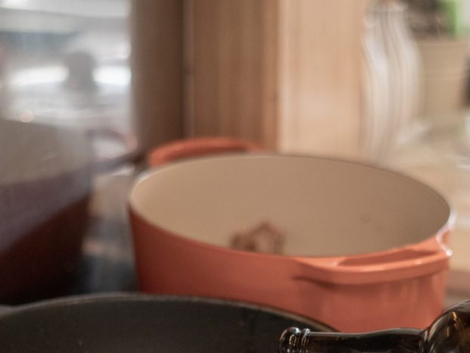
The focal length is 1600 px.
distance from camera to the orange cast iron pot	46 in.
